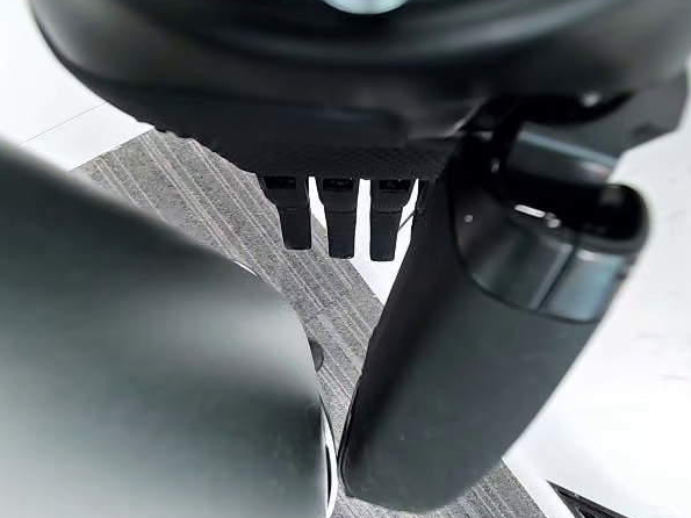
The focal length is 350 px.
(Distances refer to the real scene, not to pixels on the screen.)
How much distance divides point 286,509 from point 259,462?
12 mm

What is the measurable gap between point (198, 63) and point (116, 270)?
50 millimetres

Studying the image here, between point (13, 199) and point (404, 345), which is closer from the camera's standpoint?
point (404, 345)

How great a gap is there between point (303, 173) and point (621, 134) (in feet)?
0.210

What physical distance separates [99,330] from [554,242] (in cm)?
7.6

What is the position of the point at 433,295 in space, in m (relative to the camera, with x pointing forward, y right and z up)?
(0.045, 0.012, -0.005)

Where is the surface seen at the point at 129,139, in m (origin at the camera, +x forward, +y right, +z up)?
(0.614, -0.358, 0.197)

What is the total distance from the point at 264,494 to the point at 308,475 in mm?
15

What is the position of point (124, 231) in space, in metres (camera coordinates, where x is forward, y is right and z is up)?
(0.088, -0.053, 0.006)

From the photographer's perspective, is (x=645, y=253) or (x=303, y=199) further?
(x=645, y=253)

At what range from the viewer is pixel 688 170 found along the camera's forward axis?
141 millimetres

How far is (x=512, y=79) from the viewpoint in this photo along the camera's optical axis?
4.3 cm

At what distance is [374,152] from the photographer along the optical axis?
73 millimetres

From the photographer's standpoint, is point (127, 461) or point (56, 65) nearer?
point (127, 461)

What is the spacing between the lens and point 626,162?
16.1cm

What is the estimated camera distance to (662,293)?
0.592 ft

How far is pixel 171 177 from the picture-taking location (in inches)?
25.54

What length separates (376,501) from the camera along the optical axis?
0.072 m

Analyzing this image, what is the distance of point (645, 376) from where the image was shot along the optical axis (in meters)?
0.223

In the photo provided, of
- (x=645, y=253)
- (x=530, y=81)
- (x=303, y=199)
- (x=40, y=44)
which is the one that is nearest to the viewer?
(x=530, y=81)

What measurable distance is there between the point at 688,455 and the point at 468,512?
44.9cm

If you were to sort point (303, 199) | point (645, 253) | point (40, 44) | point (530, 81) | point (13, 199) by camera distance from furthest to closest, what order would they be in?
point (40, 44), point (645, 253), point (303, 199), point (13, 199), point (530, 81)

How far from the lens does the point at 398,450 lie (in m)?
0.059
